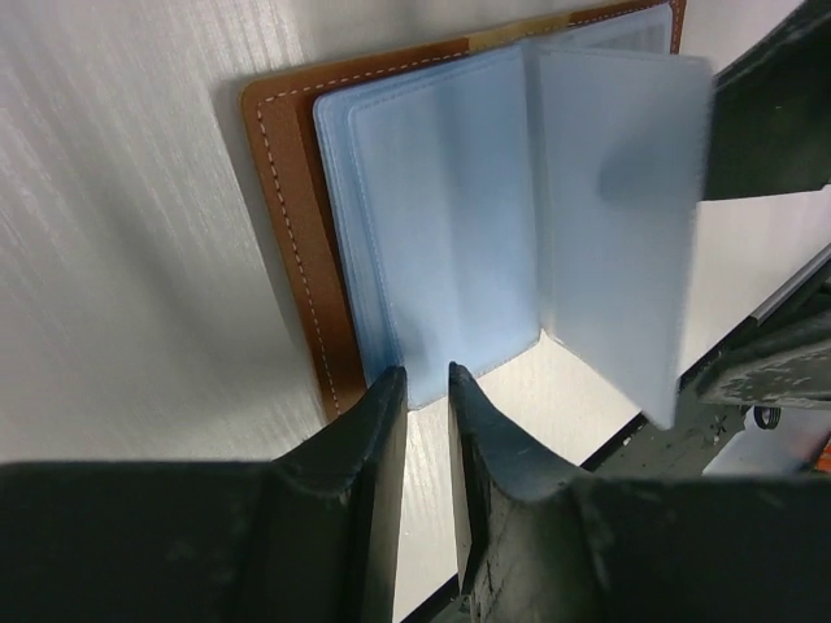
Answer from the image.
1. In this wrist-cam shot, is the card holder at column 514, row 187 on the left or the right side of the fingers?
right
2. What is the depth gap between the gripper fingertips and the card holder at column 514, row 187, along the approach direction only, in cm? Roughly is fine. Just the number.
4
